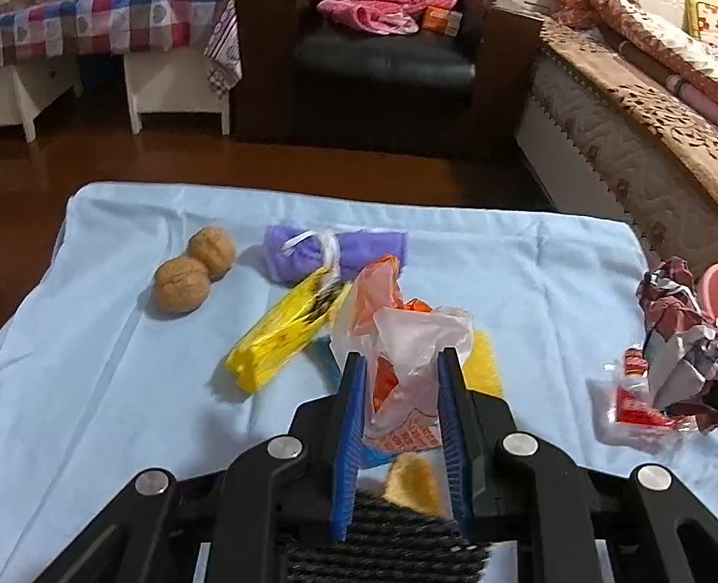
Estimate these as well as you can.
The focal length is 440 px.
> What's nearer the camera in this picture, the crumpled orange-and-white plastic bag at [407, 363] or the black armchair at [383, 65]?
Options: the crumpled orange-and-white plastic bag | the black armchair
the crumpled orange-and-white plastic bag
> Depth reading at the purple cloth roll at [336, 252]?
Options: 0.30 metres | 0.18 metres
0.30 metres
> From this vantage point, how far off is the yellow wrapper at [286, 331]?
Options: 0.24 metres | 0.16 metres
0.24 metres
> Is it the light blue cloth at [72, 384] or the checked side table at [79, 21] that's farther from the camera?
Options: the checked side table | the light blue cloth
the checked side table
